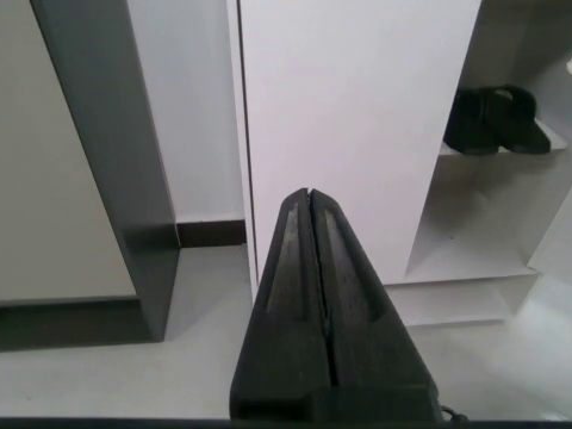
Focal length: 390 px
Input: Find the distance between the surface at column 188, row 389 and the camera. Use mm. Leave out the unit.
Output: 614
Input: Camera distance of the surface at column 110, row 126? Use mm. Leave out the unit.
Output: 498
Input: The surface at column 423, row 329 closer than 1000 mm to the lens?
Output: Yes.
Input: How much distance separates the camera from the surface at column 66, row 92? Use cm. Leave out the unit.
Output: 40.4
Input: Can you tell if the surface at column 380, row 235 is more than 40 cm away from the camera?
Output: Yes.
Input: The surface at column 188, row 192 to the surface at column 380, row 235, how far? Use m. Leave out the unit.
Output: 0.415
